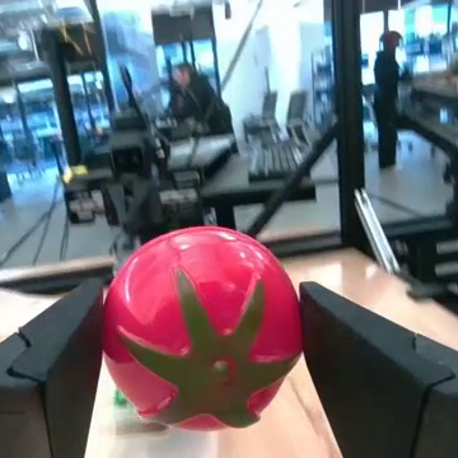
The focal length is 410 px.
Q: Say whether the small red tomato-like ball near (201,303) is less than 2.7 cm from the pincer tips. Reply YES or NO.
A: YES
